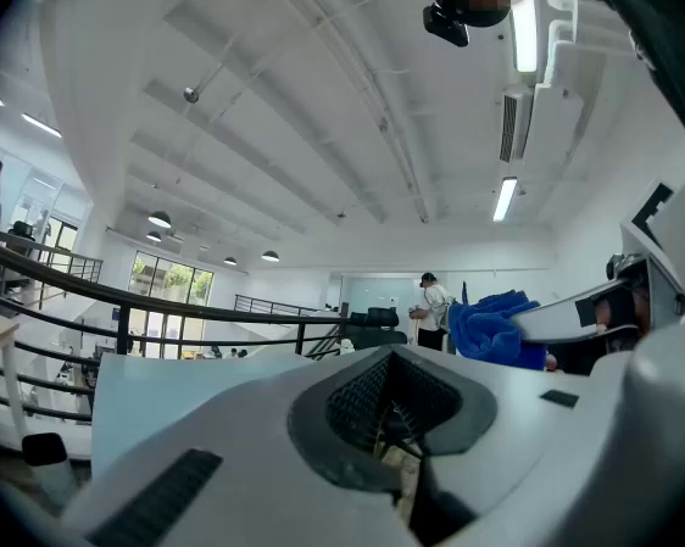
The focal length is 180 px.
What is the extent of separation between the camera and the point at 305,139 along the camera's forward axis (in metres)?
2.34

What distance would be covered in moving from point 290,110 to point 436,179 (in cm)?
272.2

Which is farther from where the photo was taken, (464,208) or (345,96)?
(464,208)

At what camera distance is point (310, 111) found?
6.558 ft

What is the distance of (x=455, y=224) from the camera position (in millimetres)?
3923

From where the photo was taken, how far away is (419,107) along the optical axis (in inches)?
63.71

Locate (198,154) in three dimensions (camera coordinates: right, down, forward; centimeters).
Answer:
(-306.5, -241.7, 277.1)

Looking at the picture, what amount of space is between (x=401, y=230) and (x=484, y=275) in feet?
7.53

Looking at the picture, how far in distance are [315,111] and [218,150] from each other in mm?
2216

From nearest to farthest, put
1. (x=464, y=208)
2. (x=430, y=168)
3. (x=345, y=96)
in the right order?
(x=345, y=96) < (x=430, y=168) < (x=464, y=208)

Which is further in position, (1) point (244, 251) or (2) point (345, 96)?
(1) point (244, 251)

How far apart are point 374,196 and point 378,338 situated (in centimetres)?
329.8

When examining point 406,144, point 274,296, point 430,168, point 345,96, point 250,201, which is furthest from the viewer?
point 274,296

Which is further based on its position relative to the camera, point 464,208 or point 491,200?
point 464,208

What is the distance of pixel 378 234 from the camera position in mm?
4907

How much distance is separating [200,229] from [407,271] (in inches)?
275.67

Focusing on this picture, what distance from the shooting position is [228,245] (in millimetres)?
6495

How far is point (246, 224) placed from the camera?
5.45m

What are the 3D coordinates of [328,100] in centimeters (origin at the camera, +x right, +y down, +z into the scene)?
(-20.1, -226.0, 179.5)

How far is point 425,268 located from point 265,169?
164.88 inches

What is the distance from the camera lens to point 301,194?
407.9 centimetres

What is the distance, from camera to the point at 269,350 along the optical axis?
2.98 m

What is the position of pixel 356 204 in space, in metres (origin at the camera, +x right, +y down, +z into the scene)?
(0.342, -1.714, 4.292)
